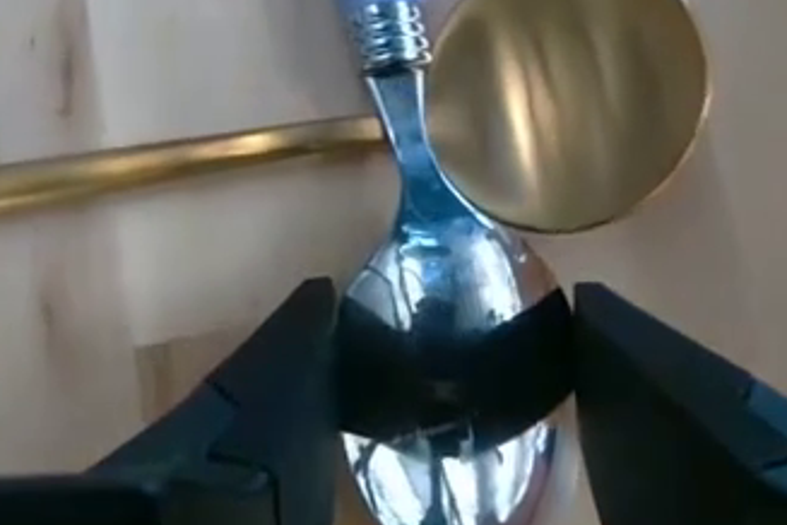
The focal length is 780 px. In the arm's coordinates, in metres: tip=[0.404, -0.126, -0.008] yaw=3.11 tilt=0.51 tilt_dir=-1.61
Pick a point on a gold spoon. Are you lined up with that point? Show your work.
Gold spoon: pixel (566, 95)
Where the gripper would land: (474, 313)
Offset right in the picture ≈ 0.012 m
Offset up in the picture ≈ 0.030 m
Picture right, in the arm's axes = (cos(yaw), sin(yaw)) = (cos(3.11), sin(3.11)) = (-1.000, 0.032)
Picture up, in the arm's axes = (-sin(yaw), cos(yaw)) = (-0.032, -1.000)
Move = offset right × picture right + offset up × picture up = 0.012 × (-1.000, 0.032) + 0.030 × (-0.032, -1.000) = (-0.013, -0.030) m
New position = tip + move = (0.404, -0.126) + (-0.013, -0.030) = (0.391, -0.156) m
Distance to move = √((-0.013)² + (-0.030)²) = 0.033 m
Lined up (within 0.02 m)? 0.033 ≥ 0.02, so no
